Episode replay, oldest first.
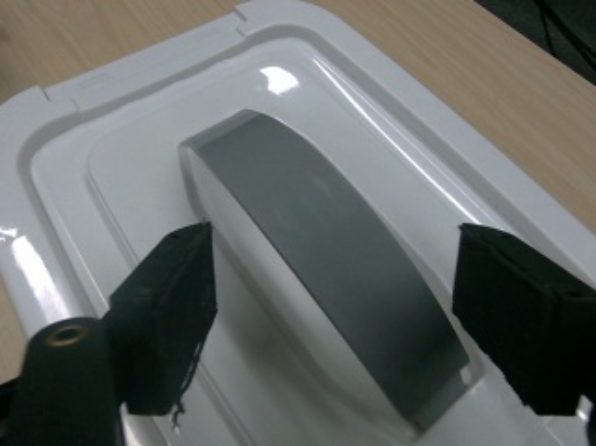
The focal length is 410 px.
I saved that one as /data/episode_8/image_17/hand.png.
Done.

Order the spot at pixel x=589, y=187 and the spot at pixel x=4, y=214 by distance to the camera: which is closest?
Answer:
the spot at pixel x=4, y=214
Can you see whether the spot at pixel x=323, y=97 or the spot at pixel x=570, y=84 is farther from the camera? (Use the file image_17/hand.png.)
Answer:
the spot at pixel x=570, y=84
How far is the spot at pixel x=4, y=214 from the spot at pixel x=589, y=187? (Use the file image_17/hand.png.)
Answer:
41.9 cm
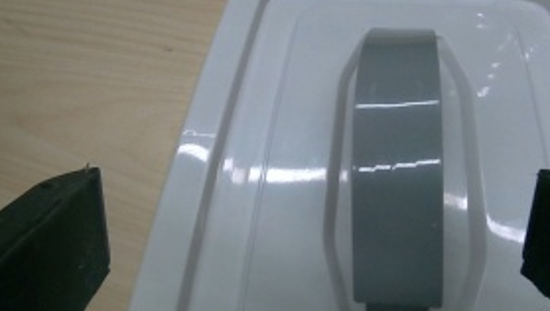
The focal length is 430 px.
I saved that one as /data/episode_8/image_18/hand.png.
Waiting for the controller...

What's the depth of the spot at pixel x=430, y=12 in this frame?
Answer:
20.9 cm
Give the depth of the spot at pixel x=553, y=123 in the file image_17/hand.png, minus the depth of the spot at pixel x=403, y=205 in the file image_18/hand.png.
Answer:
23.6 cm
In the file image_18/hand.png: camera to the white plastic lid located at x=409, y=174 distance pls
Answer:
12.2 cm
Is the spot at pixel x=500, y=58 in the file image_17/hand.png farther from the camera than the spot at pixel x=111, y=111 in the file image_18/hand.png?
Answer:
yes
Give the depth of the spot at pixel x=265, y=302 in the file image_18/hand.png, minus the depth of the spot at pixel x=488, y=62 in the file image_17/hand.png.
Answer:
-24.1 cm
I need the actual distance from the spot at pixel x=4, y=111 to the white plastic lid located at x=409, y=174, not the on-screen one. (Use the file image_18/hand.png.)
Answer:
18.5 cm
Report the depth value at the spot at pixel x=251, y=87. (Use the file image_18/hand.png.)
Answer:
19.6 cm
